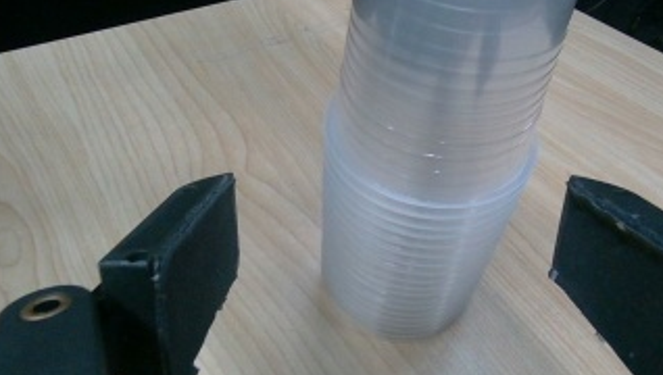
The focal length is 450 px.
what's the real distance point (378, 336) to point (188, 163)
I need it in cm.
In the real scene, point (378, 336) and point (188, 163) are separated by 14.5 cm, point to point.
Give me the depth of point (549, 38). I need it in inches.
The distance between the lens and point (549, 38) is 4.1 in.
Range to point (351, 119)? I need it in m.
Looking through the camera, point (351, 119) is about 0.133 m away.
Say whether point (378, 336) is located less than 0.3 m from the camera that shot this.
Yes.
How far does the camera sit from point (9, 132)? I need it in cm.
Measured from the camera, point (9, 132) is 27.5 cm away.
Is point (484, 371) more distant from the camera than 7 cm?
Yes.
